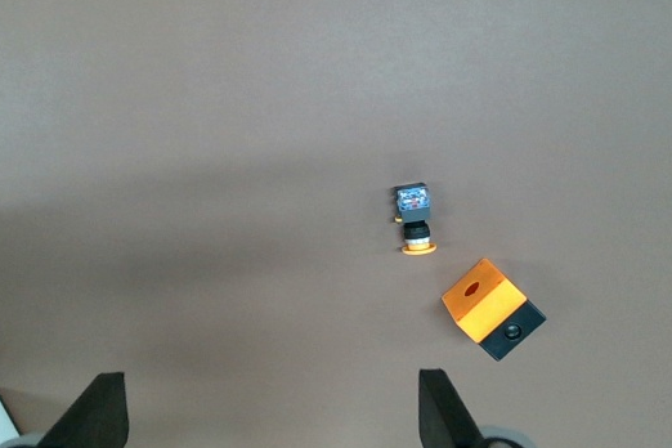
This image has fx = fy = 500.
Ignoring left-right and up-down, how far ahead of the fingers along the approach axis is the orange block (m)? Roughly is fine. Return JSON.
Answer:
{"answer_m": 0.34}
Is the orange block leftward or rightward of the gripper? Return JSON.
Answer:
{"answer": "right"}
